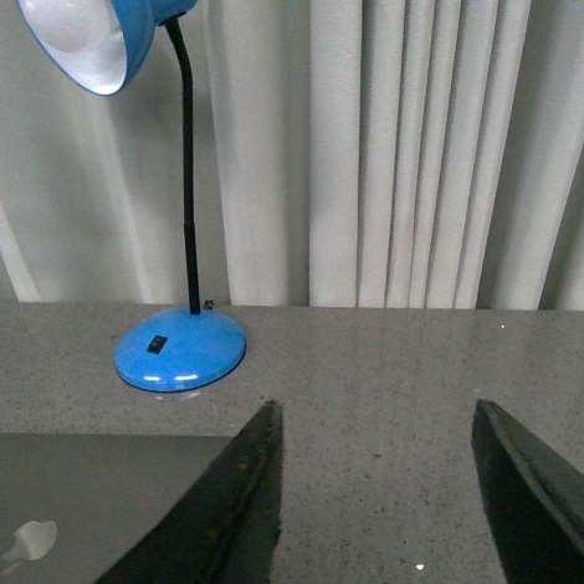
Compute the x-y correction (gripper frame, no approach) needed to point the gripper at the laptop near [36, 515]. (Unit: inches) To center the laptop near [36, 515] on the tool axis, the gripper moves 8.7 inches left and 9.5 inches down.
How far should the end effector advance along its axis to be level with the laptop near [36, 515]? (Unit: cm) Along the tool axis, the laptop near [36, 515] sits beyond the tool tip by 15.5 centimetres.
